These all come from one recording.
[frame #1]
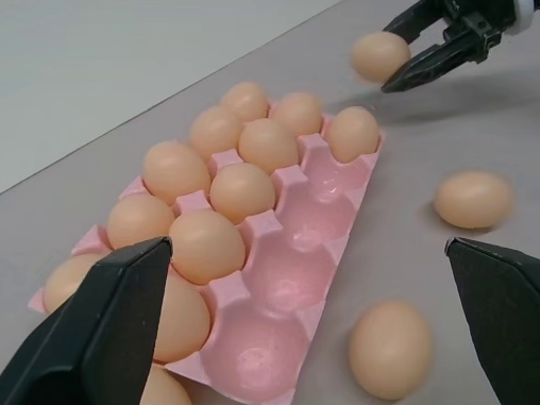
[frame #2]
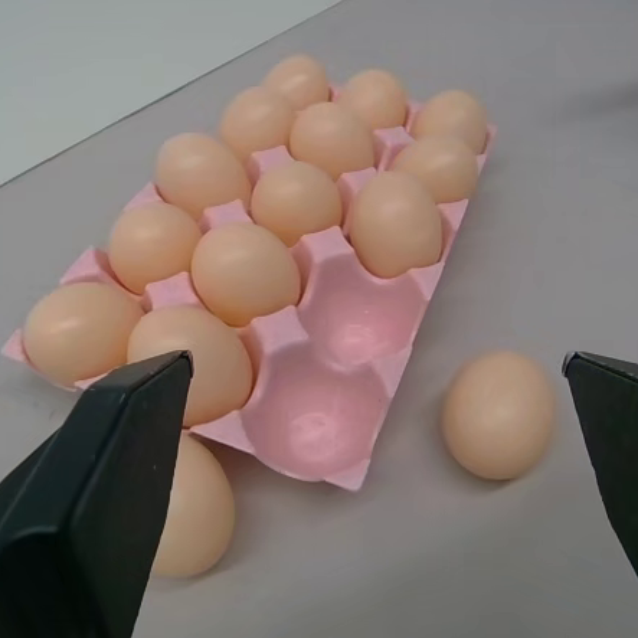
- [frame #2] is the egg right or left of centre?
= right
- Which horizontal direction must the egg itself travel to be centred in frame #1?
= left
